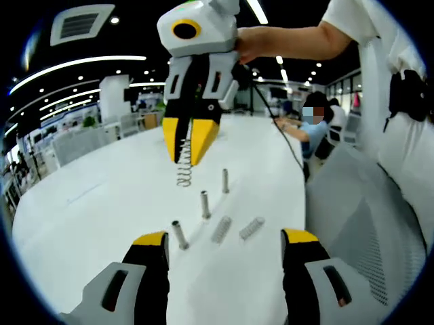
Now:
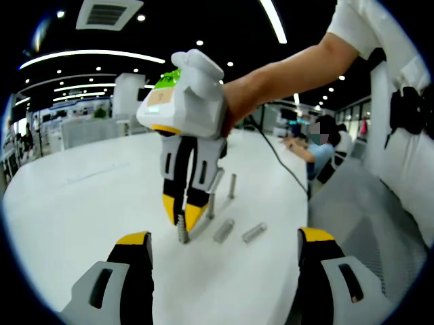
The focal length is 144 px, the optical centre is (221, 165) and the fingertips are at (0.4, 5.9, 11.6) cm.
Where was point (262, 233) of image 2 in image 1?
[259, 228]
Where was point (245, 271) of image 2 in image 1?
[245, 270]
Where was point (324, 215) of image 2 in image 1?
[322, 203]
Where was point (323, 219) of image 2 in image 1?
[321, 207]
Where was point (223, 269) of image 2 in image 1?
[222, 271]
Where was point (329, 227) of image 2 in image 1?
[326, 215]
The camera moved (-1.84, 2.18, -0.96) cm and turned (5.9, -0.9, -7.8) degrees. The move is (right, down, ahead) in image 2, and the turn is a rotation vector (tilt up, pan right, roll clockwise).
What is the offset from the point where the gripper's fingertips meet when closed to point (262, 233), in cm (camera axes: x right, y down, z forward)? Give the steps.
Same point in image 1: (259, 228)
Lens distortion: too large to triangulate
Depth ≈ 22.9 cm
Right of the camera ≈ 7.2 cm
Down from the camera ≈ 12.2 cm
Offset = (right, down, depth) − fingertips = (7.2, 12.2, 22.9) − (0.4, 5.9, 11.6) = (6.8, 6.3, 11.3) cm
Is that point where the fingertips would close? no
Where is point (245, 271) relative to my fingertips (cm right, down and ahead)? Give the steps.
Same point in image 1: (245, 270)
Lens distortion: large, but it has little effect on this depth
With the camera's turn undone = (245, 270) rotated by (-5.9, 0.9, 7.8) degrees = (233, 298)
Parallax in y = 298 − 271 = 27 px
Pixels from centre = 298 − 165 = 133 px
Depth = (focal length × move down − pixels from centre × move ahead) / parallax = (144 × 2.18 − 133 × (-0.96)) / 27 = (313.92 − (-127.68)) / 27 = 441.6 / 27 = 16.4 cm
Right of the camera ≈ 3.4 cm
Down from the camera ≈ 15.4 cm
Offset = (right, down, depth) − fingertips = (3.4, 15.4, 16.4) − (0.4, 5.9, 11.6) = (3.0, 9.5, 4.8) cm
Is that point where the fingertips would close? no
